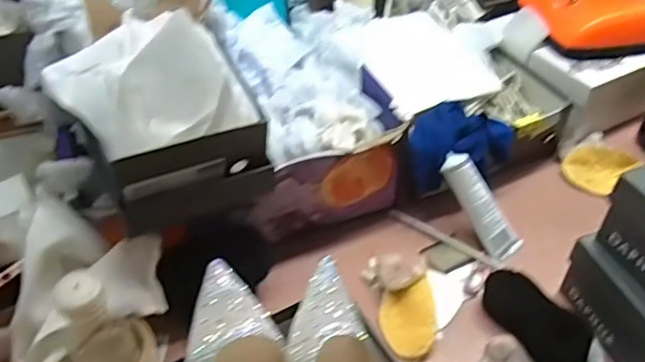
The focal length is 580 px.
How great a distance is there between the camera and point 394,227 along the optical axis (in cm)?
77.2

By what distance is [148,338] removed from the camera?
573 mm

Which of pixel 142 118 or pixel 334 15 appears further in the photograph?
pixel 334 15

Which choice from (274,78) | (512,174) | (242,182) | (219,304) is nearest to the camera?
(219,304)

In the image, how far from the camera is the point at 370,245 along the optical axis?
2.446 ft

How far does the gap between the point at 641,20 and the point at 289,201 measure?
550 millimetres

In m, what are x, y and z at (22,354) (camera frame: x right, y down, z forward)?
(-0.286, 0.166, 0.551)

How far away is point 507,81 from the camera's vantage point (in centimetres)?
87.9

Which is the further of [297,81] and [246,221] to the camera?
[297,81]

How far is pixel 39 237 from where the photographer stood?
538 millimetres

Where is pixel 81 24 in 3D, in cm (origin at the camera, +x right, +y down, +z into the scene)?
(-25.3, -16.4, 60.5)

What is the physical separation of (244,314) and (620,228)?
398 millimetres

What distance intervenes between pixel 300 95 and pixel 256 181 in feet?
0.491

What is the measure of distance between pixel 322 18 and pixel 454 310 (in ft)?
1.494

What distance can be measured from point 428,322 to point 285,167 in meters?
0.240

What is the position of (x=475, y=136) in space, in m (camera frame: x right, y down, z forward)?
(0.191, -0.056, 0.721)

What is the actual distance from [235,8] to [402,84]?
0.265m

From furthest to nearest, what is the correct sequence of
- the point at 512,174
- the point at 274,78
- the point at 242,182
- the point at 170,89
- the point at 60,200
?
the point at 512,174
the point at 274,78
the point at 242,182
the point at 60,200
the point at 170,89

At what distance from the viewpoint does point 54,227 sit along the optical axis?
548 millimetres

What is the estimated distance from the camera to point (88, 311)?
485 millimetres

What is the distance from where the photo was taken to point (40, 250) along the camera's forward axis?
1.757 feet

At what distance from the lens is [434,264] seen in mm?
711

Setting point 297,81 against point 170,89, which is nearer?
point 170,89
